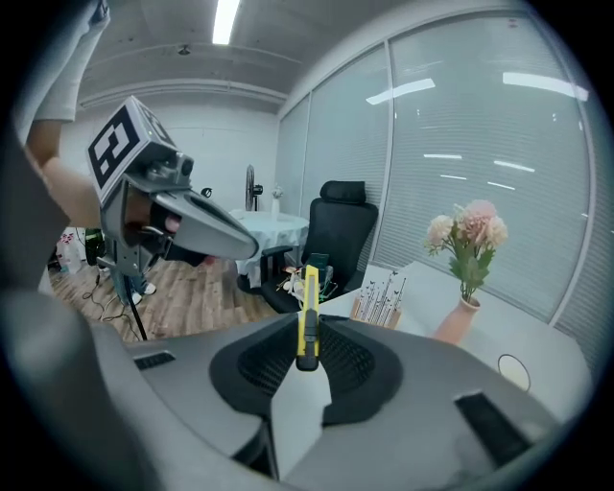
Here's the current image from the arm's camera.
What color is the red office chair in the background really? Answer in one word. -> Black
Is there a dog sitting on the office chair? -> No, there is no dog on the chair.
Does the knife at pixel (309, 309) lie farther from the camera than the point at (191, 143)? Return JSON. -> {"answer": false}
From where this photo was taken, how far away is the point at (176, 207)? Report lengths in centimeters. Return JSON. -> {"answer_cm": 9.0}
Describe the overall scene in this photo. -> A fisheye view shows an indoor room with glass partitions, a wooden-look floor and a black office chair. In front, a gripper holds a yellow and black tool near a white table with a vase of flowers. Another handheld device with a black-and-white square marker is on the left.
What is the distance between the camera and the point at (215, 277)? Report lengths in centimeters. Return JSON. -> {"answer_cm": 160.9}
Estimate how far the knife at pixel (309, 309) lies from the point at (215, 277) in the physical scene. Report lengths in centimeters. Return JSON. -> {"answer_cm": 191.7}
